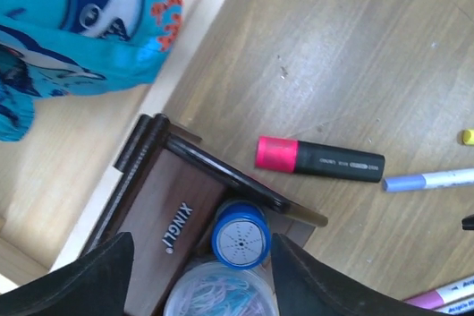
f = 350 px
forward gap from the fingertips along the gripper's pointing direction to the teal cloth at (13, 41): 57 millimeters
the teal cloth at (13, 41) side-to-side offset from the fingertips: 76 millimeters to the left
